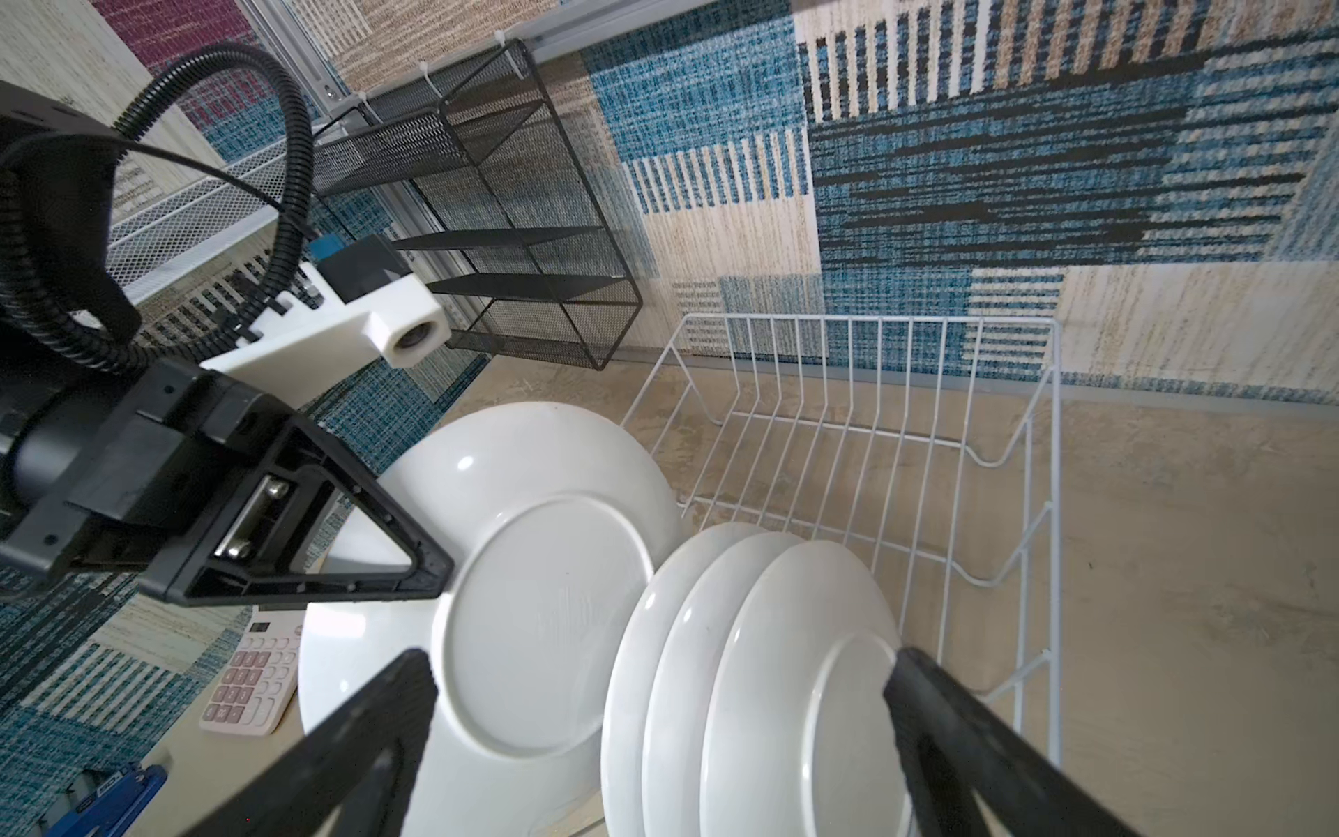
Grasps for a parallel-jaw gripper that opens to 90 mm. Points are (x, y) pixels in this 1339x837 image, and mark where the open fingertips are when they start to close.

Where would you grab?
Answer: [[1020, 560], [1073, 574]]

